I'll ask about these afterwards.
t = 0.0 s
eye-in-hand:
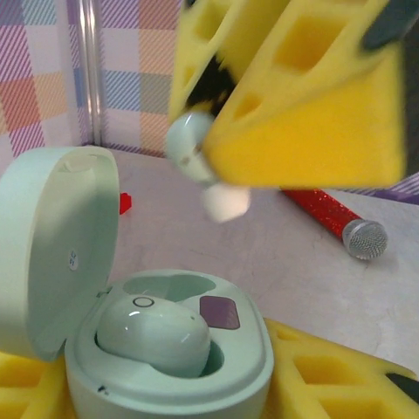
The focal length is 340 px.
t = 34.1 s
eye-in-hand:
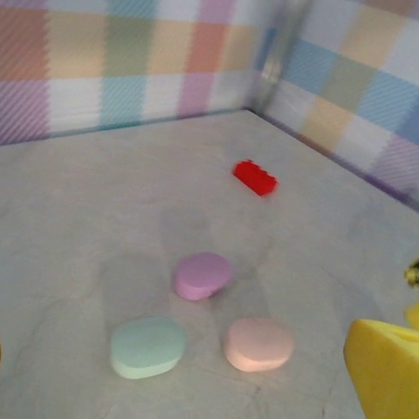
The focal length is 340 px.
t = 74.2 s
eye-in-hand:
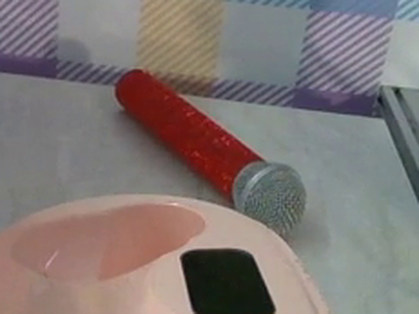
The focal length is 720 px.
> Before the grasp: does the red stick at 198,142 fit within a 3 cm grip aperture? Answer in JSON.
{"result": false}
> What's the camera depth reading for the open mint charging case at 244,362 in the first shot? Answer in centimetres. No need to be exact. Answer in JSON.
{"result_cm": 6}
